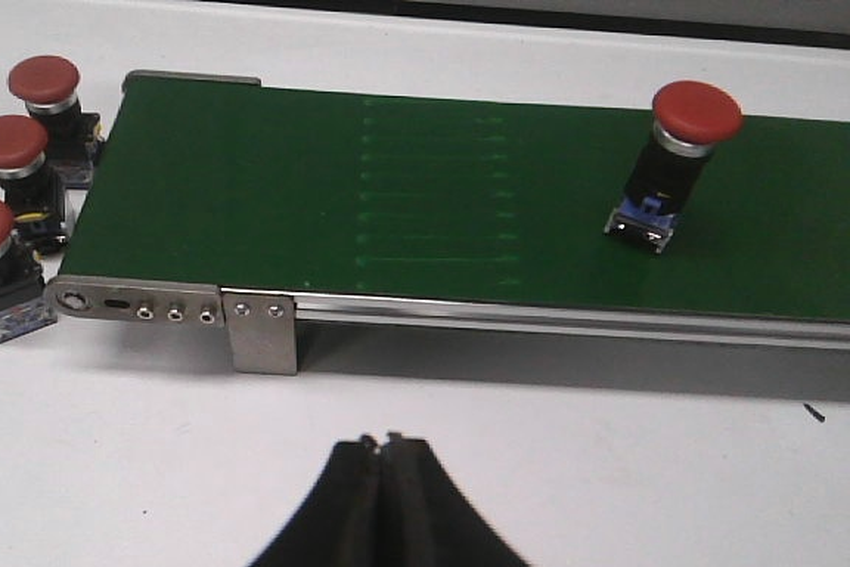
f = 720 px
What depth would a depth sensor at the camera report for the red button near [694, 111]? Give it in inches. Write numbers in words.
twelve inches
